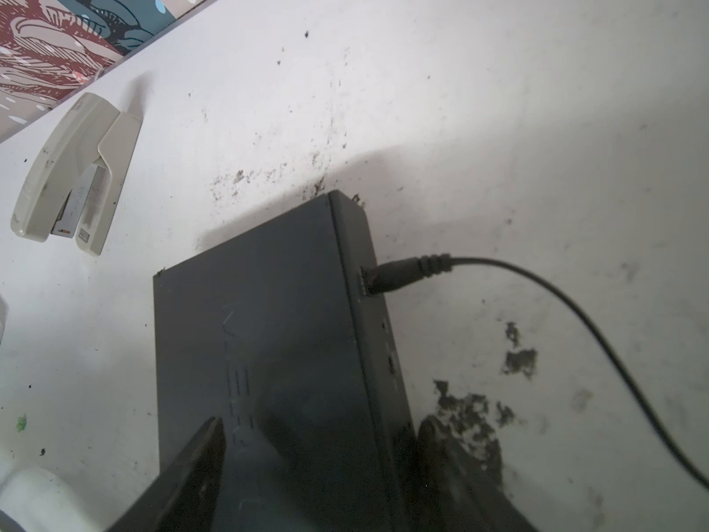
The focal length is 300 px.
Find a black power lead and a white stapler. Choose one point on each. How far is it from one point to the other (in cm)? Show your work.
Black power lead: pixel (410, 267), depth ≈ 10.3 cm
White stapler: pixel (68, 198), depth ≈ 20.5 cm
Offset in the image plane ≈ 21.0 cm
Depth offset = 20.5 - 10.3 = 10.2 cm
Straight-line distance = sqrt(offset in the image plane^2 + depth offset^2) = sqrt(21.0^2 + 10.2^2) = 23.3 cm
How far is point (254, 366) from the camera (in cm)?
10.4
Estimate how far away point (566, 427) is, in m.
0.081
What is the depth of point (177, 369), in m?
0.126
